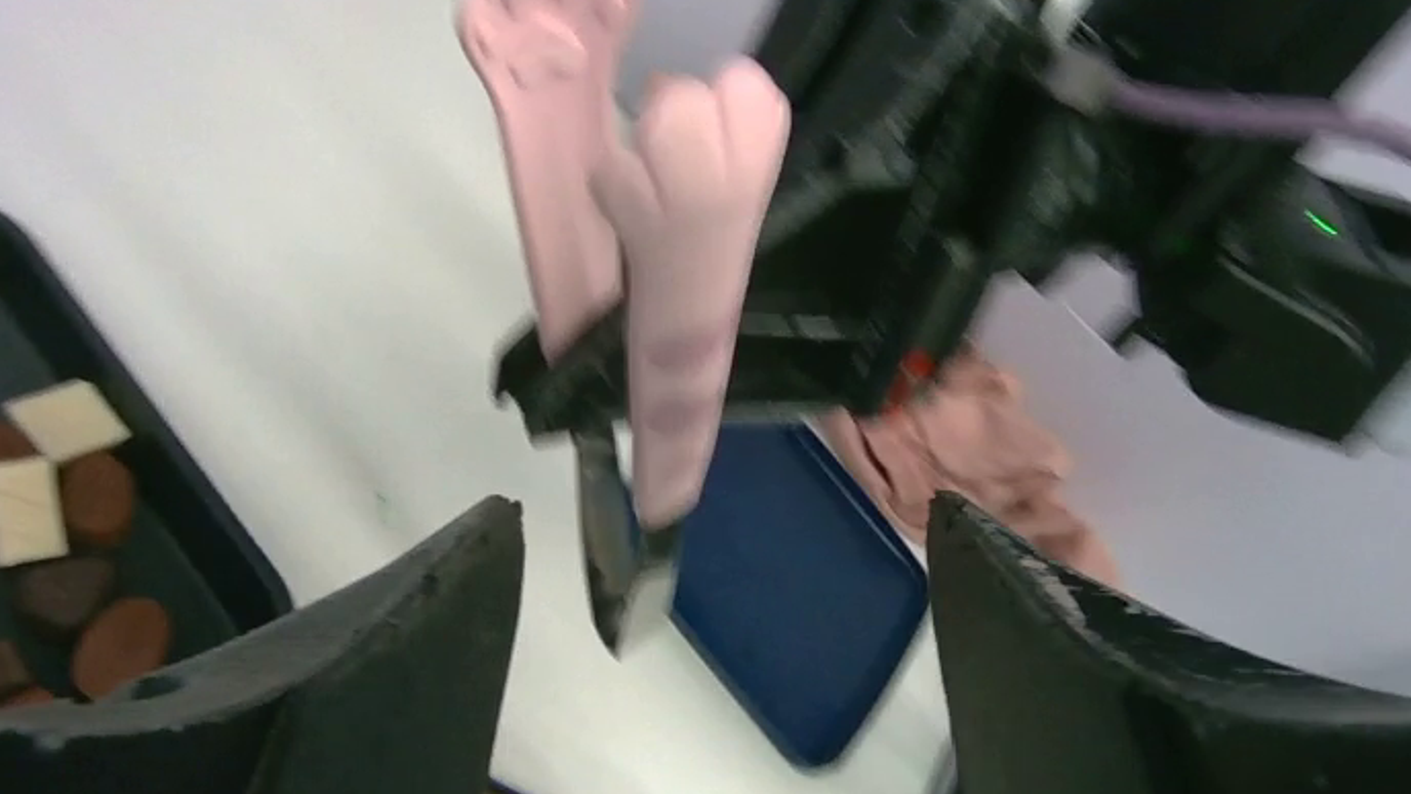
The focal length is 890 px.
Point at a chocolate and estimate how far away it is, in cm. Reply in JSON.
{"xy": [60, 589], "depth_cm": 29.6}
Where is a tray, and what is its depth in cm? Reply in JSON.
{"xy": [802, 579], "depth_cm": 53.1}
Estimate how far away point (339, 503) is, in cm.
38.7
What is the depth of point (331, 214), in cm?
46.6
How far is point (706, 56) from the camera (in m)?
0.731
